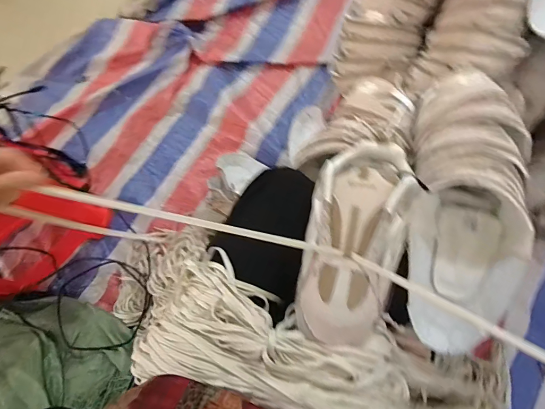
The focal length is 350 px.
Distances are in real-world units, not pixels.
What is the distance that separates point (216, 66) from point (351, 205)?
2.273ft

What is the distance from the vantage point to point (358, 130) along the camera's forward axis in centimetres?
54.2

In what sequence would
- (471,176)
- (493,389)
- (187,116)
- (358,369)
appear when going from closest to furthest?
1. (358,369)
2. (471,176)
3. (493,389)
4. (187,116)

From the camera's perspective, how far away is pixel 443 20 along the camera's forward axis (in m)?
0.67

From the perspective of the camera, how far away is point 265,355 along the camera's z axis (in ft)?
1.34

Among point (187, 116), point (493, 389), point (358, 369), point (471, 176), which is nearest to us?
point (358, 369)

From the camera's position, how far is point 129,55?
97.5 cm

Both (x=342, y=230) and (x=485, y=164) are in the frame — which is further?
(x=485, y=164)

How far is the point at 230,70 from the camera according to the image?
3.140 ft

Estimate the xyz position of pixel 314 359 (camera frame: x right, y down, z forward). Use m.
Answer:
(0.048, 0.177, 0.401)

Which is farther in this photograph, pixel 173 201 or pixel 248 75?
pixel 248 75

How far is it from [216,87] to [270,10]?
0.992ft

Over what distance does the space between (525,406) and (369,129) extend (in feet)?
2.09

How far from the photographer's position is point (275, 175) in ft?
1.75

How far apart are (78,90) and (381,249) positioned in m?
0.92

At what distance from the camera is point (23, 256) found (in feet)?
2.68

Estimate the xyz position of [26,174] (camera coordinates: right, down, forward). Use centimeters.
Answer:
(-26.2, -3.2, 37.5)

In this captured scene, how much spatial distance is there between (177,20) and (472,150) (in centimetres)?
83.8

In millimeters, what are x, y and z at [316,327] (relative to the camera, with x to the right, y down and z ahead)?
(52, 144, 413)

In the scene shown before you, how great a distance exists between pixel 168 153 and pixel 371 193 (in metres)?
0.63

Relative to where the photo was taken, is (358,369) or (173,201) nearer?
(358,369)

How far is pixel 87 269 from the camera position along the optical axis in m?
0.79

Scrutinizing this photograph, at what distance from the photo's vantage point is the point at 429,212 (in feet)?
1.74
